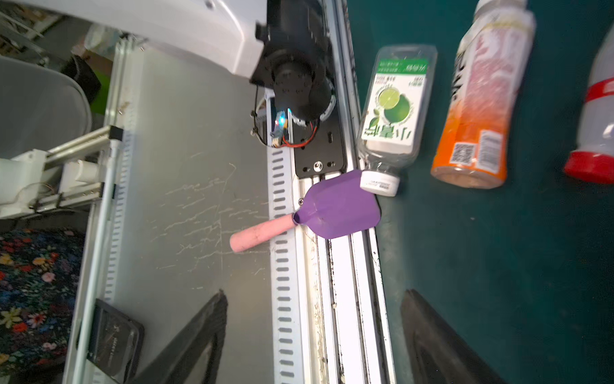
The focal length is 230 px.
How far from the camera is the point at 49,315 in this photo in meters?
0.768

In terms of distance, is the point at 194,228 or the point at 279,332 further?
the point at 194,228

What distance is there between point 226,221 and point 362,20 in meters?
0.360

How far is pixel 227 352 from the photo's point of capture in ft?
1.074

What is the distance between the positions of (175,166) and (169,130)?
84 mm

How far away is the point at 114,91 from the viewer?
1.900ft

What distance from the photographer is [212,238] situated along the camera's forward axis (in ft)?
1.218

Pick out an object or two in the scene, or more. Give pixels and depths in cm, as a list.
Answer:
- orange-label bottle (480, 104): 20.6 cm
- purple shovel (339, 209): 27.5 cm

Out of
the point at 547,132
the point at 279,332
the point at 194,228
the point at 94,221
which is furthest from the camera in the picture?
the point at 94,221

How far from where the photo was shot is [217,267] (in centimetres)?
35.7

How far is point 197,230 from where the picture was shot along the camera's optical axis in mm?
385

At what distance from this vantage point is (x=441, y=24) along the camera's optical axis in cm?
28.7

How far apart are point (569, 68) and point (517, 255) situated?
0.191 metres

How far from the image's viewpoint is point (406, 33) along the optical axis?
0.304m

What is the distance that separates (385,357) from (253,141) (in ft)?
1.050

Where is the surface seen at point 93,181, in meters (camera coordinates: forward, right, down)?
(0.542, -0.510, -0.024)

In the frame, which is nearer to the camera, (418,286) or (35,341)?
(418,286)

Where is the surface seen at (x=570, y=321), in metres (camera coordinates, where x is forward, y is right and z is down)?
(0.206, 0.228, 0.105)
